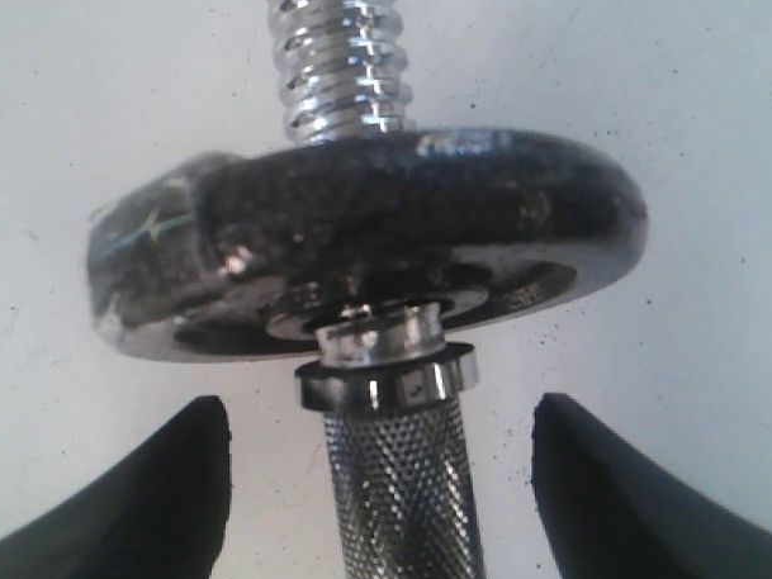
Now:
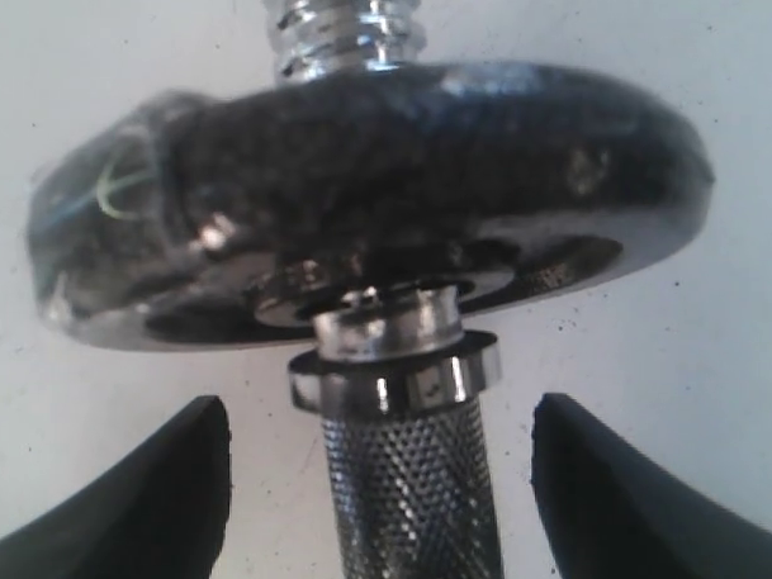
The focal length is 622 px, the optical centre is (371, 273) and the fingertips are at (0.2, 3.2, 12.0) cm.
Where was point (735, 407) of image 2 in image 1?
[705, 413]
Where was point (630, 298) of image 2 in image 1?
[605, 314]
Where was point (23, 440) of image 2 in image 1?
[57, 444]
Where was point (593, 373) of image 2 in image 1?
[573, 382]
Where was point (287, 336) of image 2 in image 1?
[293, 349]
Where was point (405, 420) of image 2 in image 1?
[393, 417]
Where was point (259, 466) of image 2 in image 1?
[267, 469]
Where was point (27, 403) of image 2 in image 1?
[62, 410]
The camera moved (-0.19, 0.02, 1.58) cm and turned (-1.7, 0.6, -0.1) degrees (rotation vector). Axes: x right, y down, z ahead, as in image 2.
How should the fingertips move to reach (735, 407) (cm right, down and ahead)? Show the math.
Match in image 1: (705, 413)
Lens distortion: small
Without the rotation = (705, 413) rotated by (1.7, -0.6, 0.1) degrees = (694, 394)
Parallax in x = 694 − 735 = -41 px
Pixels from centre = 694 − 371 = 323 px
Depth = (focal length × move right − pixels from centre × move ahead) ÷ parallax = (622 × (-0.19) − 323 × 1.58) ÷ (-41) = (-118.18 − 510.34) ÷ (-41) = -628.52 ÷ (-41) = 15.3 cm
Right of the camera ≈ 8.8 cm
Down from the camera ≈ 3.3 cm
From the fingertips = (right, down, depth) − fingertips = (8.8, 3.3, 15.3) − (0.2, 3.2, 12.0) = (8.6, 0.1, 3.3) cm
Between the fingers? no
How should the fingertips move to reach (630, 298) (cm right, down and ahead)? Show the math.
Match in image 1: (605, 314)
Lens distortion: small
Without the rotation = (605, 314) rotated by (1.7, -0.6, 0.1) degrees = (597, 296)
Parallax in x = 597 − 630 = -33 px
Pixels from centre = 597 − 371 = 226 px
Depth = (focal length × move right − pixels from centre × move ahead) ÷ parallax = (622 × (-0.19) − 226 × 1.58) ÷ (-33) = (-118.18 − 357.08) ÷ (-33) = -475.26 ÷ (-33) = 14.4 cm
Right of the camera = (x − centre x) × depth ÷ focal length = (630 − 371) × 14.4 ÷ 622 = 6.0 cm
Down from the camera = (y − centre y) × depth ÷ focal length = (298 − 273) × 14.4 ÷ 622 = 0.6 cm
From the fingertips = (right, down, depth) − fingertips = (6.0, 0.6, 14.4) − (0.2, 3.2, 12.0) = (5.8, -2.6, 2.4) cm
Between the fingers? no
